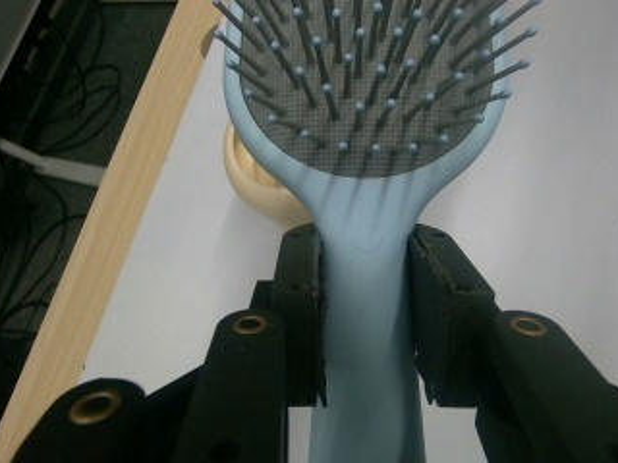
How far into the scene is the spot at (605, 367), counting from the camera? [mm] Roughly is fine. 231 mm.
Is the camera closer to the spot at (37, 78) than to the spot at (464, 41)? No.
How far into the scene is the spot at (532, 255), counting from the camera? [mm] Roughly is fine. 261 mm.
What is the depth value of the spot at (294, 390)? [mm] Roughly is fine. 78 mm.
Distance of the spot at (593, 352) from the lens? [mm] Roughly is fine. 235 mm.
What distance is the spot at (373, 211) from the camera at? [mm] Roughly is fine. 89 mm.
